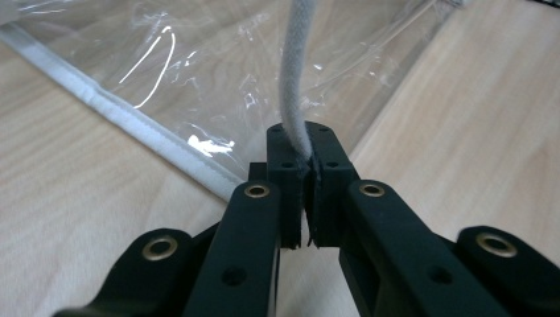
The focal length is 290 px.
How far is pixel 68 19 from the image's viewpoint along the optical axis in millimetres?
166

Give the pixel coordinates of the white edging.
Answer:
[295, 73]

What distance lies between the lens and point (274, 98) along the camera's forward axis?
0.525 ft

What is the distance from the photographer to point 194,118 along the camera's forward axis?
0.478 feet

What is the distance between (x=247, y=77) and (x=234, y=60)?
0.017 metres

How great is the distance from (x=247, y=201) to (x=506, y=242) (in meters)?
0.058

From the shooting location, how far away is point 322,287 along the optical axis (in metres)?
0.112

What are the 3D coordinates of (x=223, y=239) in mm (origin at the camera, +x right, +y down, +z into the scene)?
(-12, 17, 60)

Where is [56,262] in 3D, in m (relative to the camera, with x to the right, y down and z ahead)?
(-0.080, 0.037, 0.102)

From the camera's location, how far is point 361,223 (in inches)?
2.69

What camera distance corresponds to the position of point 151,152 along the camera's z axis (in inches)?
5.22

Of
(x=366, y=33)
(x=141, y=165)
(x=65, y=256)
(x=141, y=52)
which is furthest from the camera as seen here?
(x=366, y=33)

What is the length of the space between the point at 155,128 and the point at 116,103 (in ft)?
0.086

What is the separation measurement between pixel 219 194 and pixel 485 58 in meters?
0.208

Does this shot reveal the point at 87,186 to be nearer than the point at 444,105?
Yes

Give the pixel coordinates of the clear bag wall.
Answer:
[218, 65]

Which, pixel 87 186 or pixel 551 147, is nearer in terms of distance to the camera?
pixel 87 186

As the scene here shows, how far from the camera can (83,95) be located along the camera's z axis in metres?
0.142

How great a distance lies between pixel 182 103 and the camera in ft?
0.491
